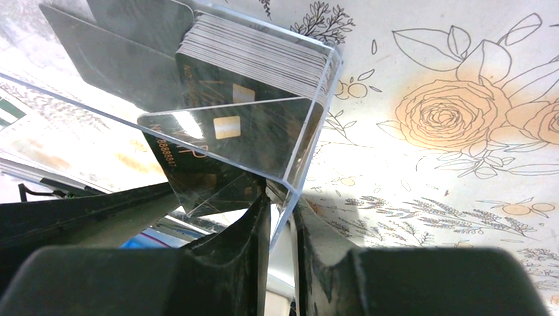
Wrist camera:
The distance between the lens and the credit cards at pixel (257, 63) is 11 centimeters.
